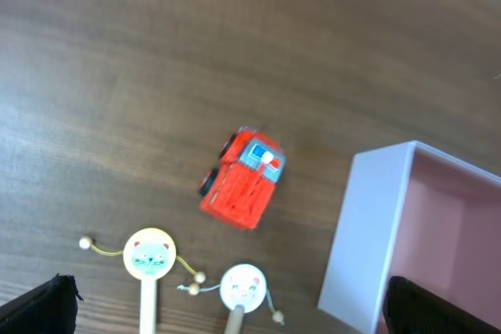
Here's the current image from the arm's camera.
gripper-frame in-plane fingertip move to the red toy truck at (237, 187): right by 0.5 centimeters, then down by 6.0 centimeters
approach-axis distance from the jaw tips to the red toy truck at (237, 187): 18.1 centimeters
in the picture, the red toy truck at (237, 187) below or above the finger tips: above
